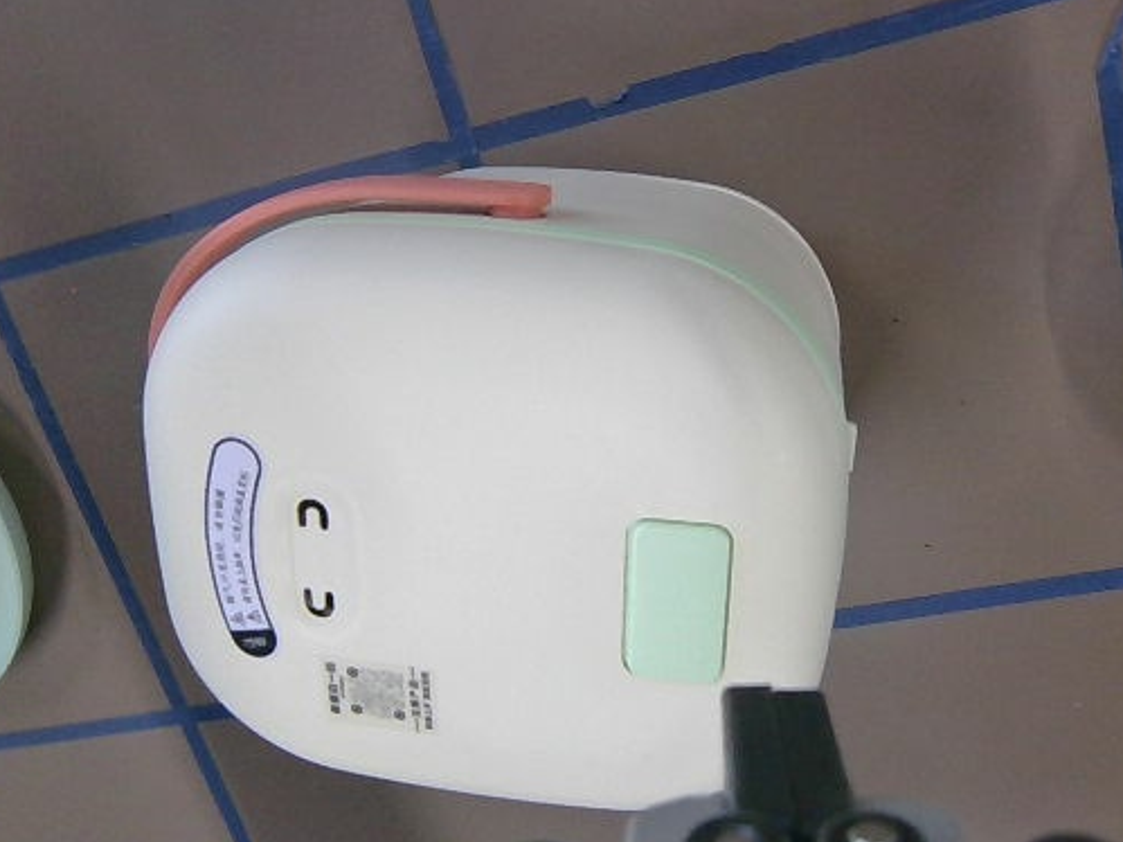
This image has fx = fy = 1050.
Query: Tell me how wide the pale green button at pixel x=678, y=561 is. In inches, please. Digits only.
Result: 1.0
